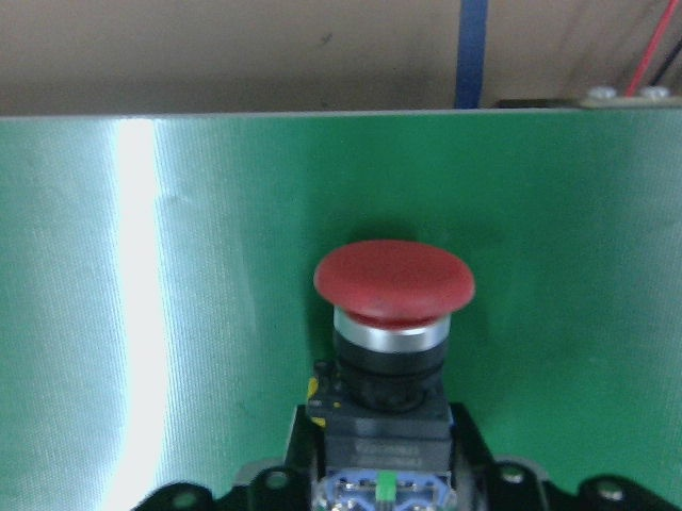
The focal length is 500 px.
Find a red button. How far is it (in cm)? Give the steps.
Position in the image: (389, 282)
Edges: (314, 284), (473, 284)
Apparent size = 473 - 314 = 159 px
Actual size ≈ 4.2 cm
Distance = focal length * actual size / apparent size = 500 * 4.2 / 159 = 13.2 cm
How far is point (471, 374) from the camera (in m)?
0.157
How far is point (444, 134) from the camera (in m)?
0.134
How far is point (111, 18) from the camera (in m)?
0.189
